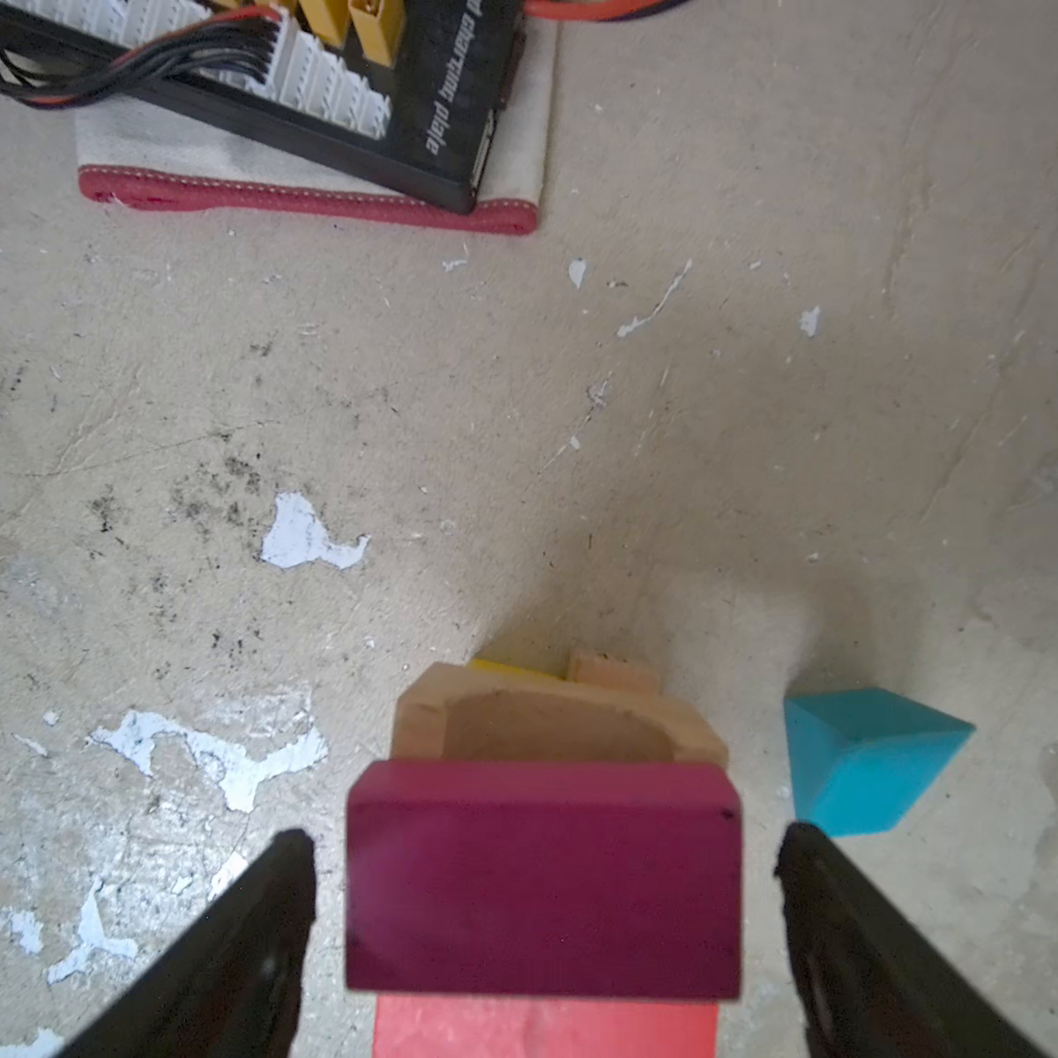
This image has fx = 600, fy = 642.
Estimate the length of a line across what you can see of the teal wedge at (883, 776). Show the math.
True span ≈ 4.0 cm
Opposite edges: (877, 689), (888, 829)
Span in the image = sqrt((888 - 877)^2 + (829 - 689)^2) = 140 px
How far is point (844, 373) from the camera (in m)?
0.179
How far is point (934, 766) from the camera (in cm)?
15.0
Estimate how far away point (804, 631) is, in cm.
17.9
